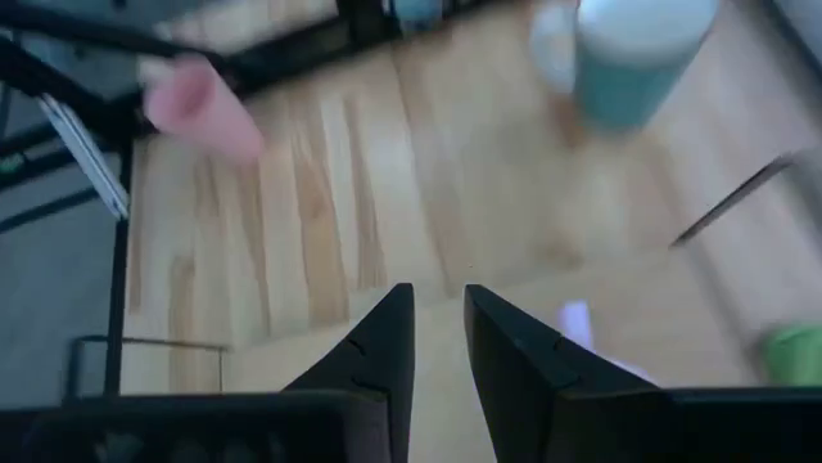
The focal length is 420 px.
fingertip-to-handle seen at (552, 26) lateral offset	right: 0.147 meters
the pink cup seen at (193, 107) left-right relation to gripper	left
TCP correction for the green cloth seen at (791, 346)	right: 0.267 meters / down: 0.128 meters
end effector approach distance the pink cup seen at (193, 107)	0.363 meters
remaining TCP advance to the green cloth	0.157 meters
